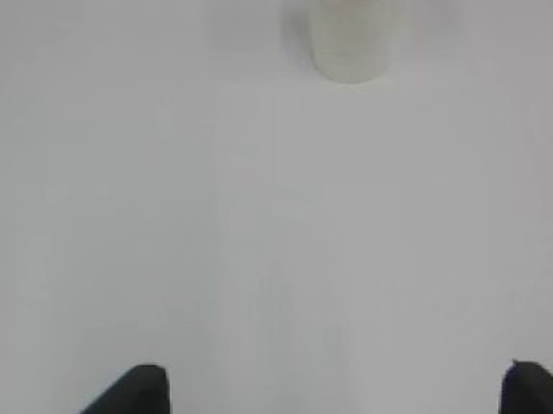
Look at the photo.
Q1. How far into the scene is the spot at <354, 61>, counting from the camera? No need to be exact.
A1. roughly 19 inches

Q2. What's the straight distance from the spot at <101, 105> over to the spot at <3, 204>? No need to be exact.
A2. roughly 4 inches

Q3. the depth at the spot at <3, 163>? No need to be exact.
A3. roughly 18 inches

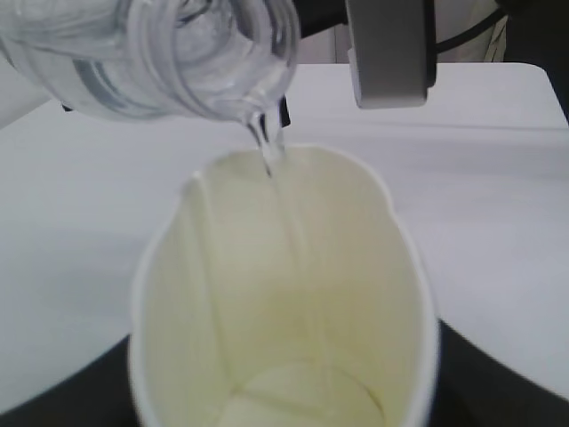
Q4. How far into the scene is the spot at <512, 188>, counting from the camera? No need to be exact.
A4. roughly 13 inches

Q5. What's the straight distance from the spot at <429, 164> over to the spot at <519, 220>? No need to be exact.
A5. roughly 3 inches

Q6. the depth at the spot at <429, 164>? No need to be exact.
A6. roughly 14 inches

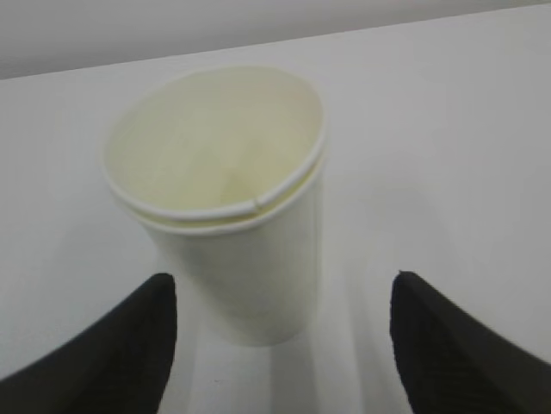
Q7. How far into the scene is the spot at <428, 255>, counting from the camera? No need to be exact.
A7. roughly 8 inches

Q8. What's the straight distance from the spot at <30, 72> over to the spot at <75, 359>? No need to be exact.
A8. roughly 17 inches

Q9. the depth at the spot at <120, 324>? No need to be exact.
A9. roughly 3 inches

